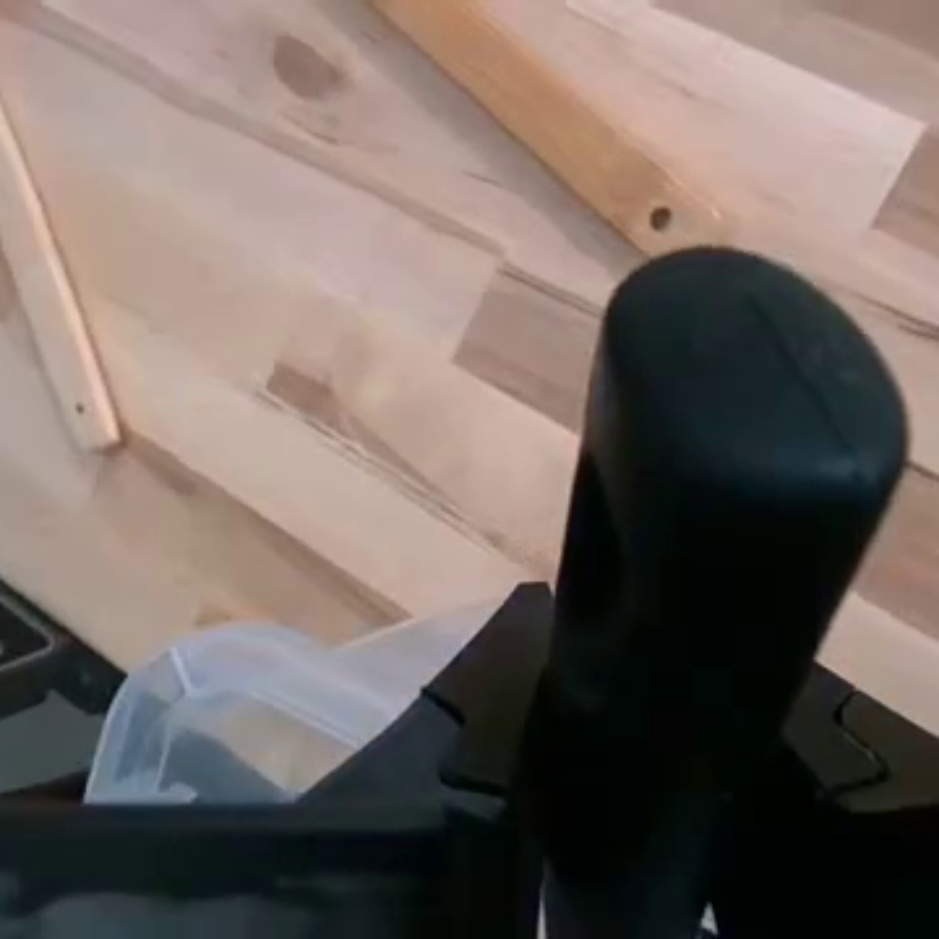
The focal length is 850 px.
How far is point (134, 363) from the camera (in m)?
0.340
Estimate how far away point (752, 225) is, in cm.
26.4
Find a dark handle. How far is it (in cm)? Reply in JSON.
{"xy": [747, 418], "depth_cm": 5.2}
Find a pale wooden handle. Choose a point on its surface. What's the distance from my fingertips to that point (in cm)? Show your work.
Where the fingertips would meet: pixel (621, 613), depth: about 10.9 cm
Pale wooden handle: pixel (666, 220), depth: about 26.9 cm
Ahead = object depth - fingertip depth = 26.9 - 10.9 = 16.0 cm
Right of the fingertips: about 3.0 cm
Down from the fingertips: about -9.8 cm
Straight-line distance = sqrt(ahead^2 + right^2 + down^2) = sqrt(16.0^2 + 3.0^2 + (-9.8)^2) = 19.0 cm
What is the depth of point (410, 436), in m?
0.306
